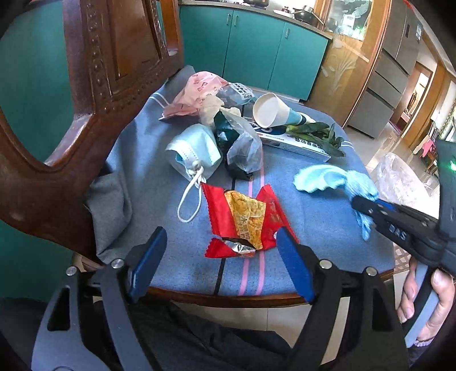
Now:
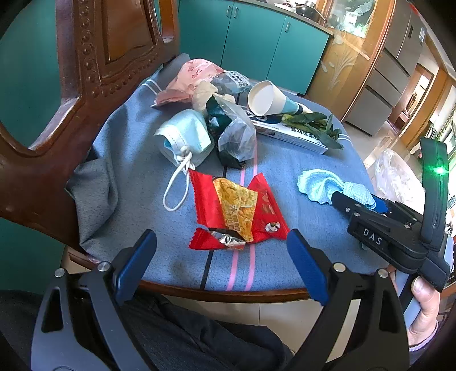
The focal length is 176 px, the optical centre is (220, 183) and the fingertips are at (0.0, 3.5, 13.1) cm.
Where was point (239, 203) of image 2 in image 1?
[249, 214]
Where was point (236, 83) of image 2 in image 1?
[241, 95]
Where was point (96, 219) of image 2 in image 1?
[112, 231]
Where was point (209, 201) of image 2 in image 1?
[222, 212]
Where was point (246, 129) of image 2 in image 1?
[252, 142]
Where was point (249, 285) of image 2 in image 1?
[259, 289]
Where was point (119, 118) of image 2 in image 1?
[129, 131]
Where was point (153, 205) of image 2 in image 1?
[166, 217]
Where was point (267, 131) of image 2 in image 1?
[272, 142]
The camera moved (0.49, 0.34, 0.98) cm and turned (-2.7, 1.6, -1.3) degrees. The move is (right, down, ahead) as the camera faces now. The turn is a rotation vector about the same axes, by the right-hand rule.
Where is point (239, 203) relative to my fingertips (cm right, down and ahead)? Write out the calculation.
In image 1: (249, 214)
Lens distortion: small
Without the rotation = (249, 214) rotated by (2.7, -1.6, 1.3) degrees = (243, 206)
Shift in x = 243 - 239 = 4 px, too small to triangulate
Depth by eye ≈ 13.9 cm
Right of the camera = (x - centre x) · depth / focal length = (239 - 220) · 13.9 / 176 = 1.5 cm
Down from the camera = (y - centre y) · depth / focal length = (203 - 183) · 13.9 / 176 = 1.6 cm
Offset = (right, down, depth) - fingertips = (1.5, 1.6, 13.9) - (0.0, 3.5, 13.1) = (1.5, -1.9, 0.8) cm
If I closed now, would that point be between the fingertips? maybe
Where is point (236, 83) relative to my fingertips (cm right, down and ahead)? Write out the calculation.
In image 1: (241, 95)
Lens distortion: too large to triangulate
Depth by eye ≈ 26.1 cm
Right of the camera ≈ 2.7 cm
Down from the camera ≈ -16.9 cm
Offset = (right, down, depth) - fingertips = (2.7, -16.9, 26.1) - (0.0, 3.5, 13.1) = (2.7, -20.4, 13.0) cm
If I closed now, would that point be between the fingertips? no
